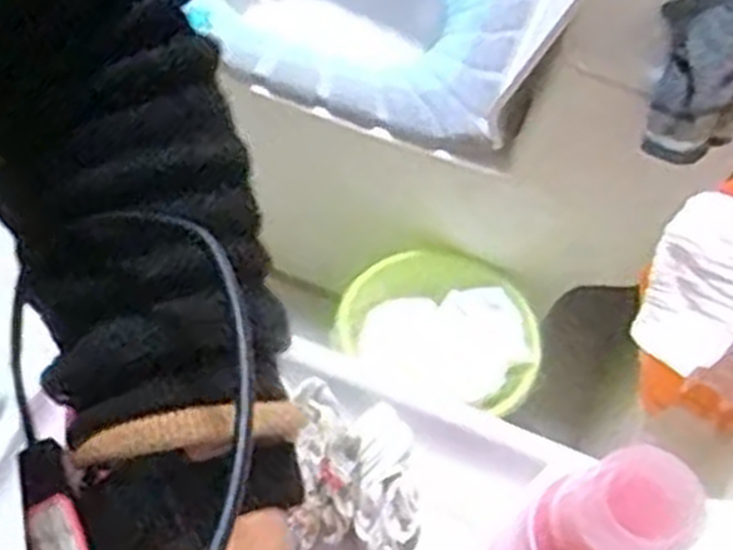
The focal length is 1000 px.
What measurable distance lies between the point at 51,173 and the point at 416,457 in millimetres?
349

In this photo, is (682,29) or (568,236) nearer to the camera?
(682,29)

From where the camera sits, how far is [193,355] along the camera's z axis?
31.3 cm

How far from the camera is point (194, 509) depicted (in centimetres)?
31.3

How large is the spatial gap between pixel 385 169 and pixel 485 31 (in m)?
0.218

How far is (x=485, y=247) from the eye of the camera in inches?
50.22

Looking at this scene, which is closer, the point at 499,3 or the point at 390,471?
the point at 390,471

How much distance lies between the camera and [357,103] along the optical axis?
44.79 inches

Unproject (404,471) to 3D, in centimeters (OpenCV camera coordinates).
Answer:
(2.1, 11.9, 60.3)

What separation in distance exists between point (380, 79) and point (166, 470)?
0.886 metres

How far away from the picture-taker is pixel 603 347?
1.220 m

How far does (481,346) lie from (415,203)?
20.5cm

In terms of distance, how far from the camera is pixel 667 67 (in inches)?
37.94

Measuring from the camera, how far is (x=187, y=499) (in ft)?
1.027

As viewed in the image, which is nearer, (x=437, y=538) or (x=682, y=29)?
(x=437, y=538)

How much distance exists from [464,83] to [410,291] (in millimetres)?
288

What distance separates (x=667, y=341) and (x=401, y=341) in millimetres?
581

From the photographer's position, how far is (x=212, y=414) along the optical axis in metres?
0.311

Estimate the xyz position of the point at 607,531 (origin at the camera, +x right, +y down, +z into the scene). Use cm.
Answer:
(8.8, 9.7, 38.5)

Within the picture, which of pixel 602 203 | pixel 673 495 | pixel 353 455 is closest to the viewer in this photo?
pixel 673 495

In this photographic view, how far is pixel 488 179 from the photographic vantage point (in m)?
1.239

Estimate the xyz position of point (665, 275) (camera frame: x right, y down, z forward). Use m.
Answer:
(0.218, 0.002, 0.786)

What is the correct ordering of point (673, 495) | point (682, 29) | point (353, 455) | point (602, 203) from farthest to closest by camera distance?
point (602, 203) > point (682, 29) > point (353, 455) > point (673, 495)
